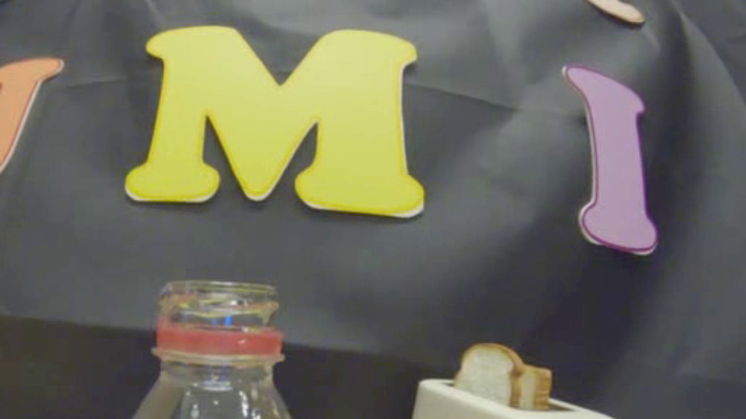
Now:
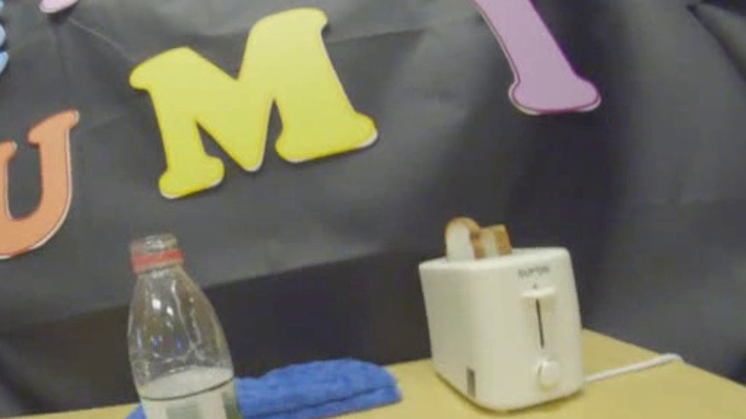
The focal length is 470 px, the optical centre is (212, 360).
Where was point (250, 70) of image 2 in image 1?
[300, 81]
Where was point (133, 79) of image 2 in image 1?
[151, 44]
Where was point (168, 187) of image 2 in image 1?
[138, 185]
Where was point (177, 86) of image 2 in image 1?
[201, 69]
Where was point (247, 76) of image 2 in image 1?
[294, 86]
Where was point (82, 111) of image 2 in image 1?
[70, 63]
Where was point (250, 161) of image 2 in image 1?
[256, 187]
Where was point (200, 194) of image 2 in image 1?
[175, 207]
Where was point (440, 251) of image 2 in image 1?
[449, 372]
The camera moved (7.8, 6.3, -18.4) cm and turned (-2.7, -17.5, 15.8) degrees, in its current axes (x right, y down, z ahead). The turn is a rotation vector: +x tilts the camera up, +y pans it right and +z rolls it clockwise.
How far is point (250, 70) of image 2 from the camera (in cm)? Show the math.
In image 1: (300, 81)
Lens distortion: too large to triangulate
Depth ≈ 63.0 cm
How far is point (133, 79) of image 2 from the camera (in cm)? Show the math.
In image 1: (151, 44)
Lens distortion: too large to triangulate
Depth ≈ 72.1 cm
